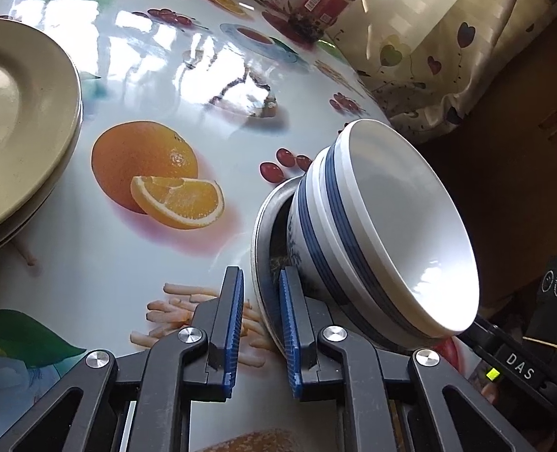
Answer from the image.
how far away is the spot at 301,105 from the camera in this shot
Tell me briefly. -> Depth: 293 mm.
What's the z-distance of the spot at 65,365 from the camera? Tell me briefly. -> 91 mm from the camera.
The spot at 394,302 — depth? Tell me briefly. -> About 93 mm.
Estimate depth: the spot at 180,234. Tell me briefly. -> Looks like 152 mm.
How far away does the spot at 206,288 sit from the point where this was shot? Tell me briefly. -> 148 mm, roughly.
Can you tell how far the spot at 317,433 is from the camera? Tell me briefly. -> Close to 143 mm.
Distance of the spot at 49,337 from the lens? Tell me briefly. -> Estimated at 91 mm.
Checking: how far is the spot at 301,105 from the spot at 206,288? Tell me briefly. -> 220 mm or so.
